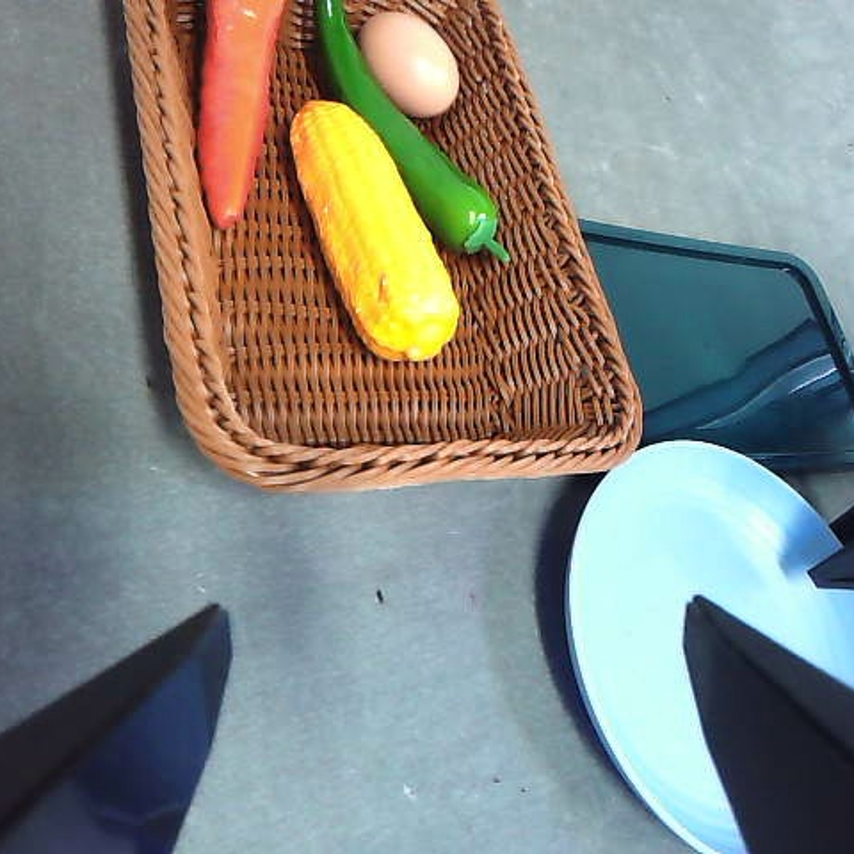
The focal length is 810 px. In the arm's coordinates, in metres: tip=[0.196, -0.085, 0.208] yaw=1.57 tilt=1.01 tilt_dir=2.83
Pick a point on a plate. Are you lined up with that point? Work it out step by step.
Plate: pixel (689, 520)
Going straight down, the gripper lands at: (208, 808)
Gap right in the picture ≈ 0.223 m
Gap up in the picture ≈ 0.150 m
Picture right, in the arm's axes = (cos(yaw), sin(yaw)) = (cos(1.57), sin(1.57)) = (0.001, 1.000)
Picture up, in the arm's axes = (-sin(yaw), cos(yaw)) = (-1.000, 0.001)
Move = gap right · picture right + gap up · picture up = 0.223 · (0.001, 1.000) + 0.150 · (-1.000, 0.001) = (-0.150, 0.223) m
Goal = tip + move = (0.196, -0.085) + (-0.150, 0.223) = (0.046, 0.138) m
Distance to move = √((-0.150)² + 0.223²) = 0.269 m
Lined up (within 0.02 m)? 0.269 ≥ 0.02, so no
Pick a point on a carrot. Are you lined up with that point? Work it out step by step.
Carrot: pixel (242, 27)
Going straight down, the gripper lands at: (208, 808)
Gap right in the picture ≈ -0.050 m, ignoring height (the point only appears right of the landing spot because of the viewpoint)
Gap up in the picture ≈ 0.296 m
Picture right, in the arm's axes = (cos(yaw), sin(yaw)) = (cos(1.57), sin(1.57)) = (0.001, 1.000)
Picture up, in the arm's axes = (-sin(yaw), cos(yaw)) = (-1.000, 0.001)
Move = gap right · picture right + gap up · picture up = -0.050 · (0.001, 1.000) + 0.296 · (-1.000, 0.001) = (-0.296, -0.050) m
Goal = tip + move = (0.196, -0.085) + (-0.296, -0.050) = (-0.100, -0.135) m
Distance to move = √((-0.296)² + (-0.050)²) = 0.300 m
Lined up (within 0.02 m)? 0.300 ≥ 0.02, so no
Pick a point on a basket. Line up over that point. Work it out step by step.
Basket: pixel (290, 404)
Going straight down, the gripper lands at: (208, 808)
Gap right in the picture ≈ 0.003 m
Gap up in the picture ≈ 0.149 m
Picture right, in the arm's axes = (cos(yaw), sin(yaw)) = (cos(1.57), sin(1.57)) = (0.001, 1.000)
Picture up, in the arm's axes = (-sin(yaw), cos(yaw)) = (-1.000, 0.001)
Move = gap right · picture right + gap up · picture up = 0.003 · (0.001, 1.000) + 0.149 · (-1.000, 0.001) = (-0.149, 0.003) m
Goal = tip + move = (0.196, -0.085) + (-0.149, 0.003) = (0.047, -0.082) m
Distance to move = √((-0.149)² + 0.003²) = 0.149 m
Already lined up (within 0.02 m)? 0.149 ≥ 0.02, so no
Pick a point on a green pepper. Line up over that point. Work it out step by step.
Green pepper: pixel (459, 212)
Going straight down, the gripper lands at: (208, 808)
Gap right in the picture ≈ 0.062 m
Gap up in the picture ≈ 0.252 m
Picture right, in the arm's axes = (cos(yaw), sin(yaw)) = (cos(1.57), sin(1.57)) = (0.001, 1.000)
Picture up, in the arm's axes = (-sin(yaw), cos(yaw)) = (-1.000, 0.001)
Move = gap right · picture right + gap up · picture up = 0.062 · (0.001, 1.000) + 0.252 · (-1.000, 0.001) = (-0.252, 0.062) m
Goal = tip + move = (0.196, -0.085) + (-0.252, 0.062) = (-0.056, -0.023) m
Distance to move = √((-0.252)² + 0.062²) = 0.260 m
Already lined up (within 0.02 m)? 0.260 ≥ 0.02, so no
